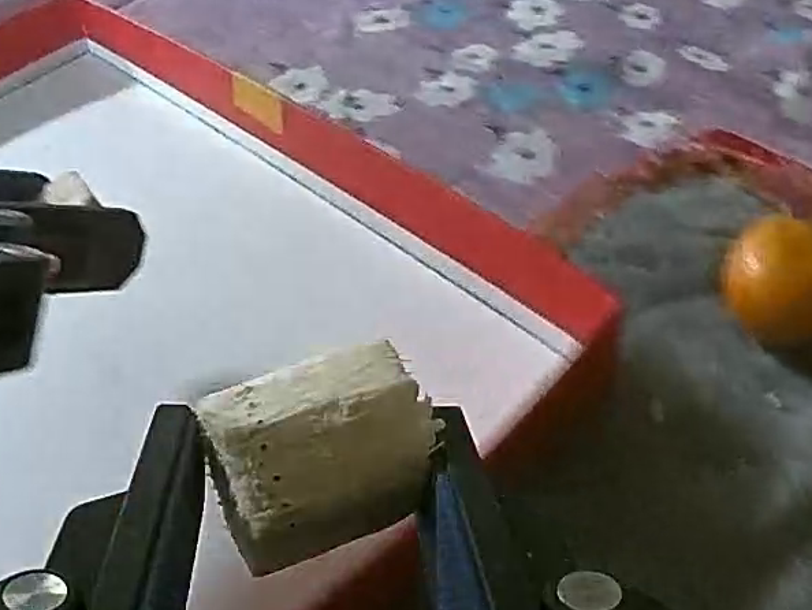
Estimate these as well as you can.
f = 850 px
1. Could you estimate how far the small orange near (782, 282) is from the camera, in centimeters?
approximately 18.3 cm
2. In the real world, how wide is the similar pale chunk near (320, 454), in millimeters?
approximately 29 mm
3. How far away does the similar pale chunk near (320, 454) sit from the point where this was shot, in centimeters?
approximately 10.3 cm
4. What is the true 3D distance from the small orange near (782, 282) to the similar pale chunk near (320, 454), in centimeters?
approximately 14.3 cm
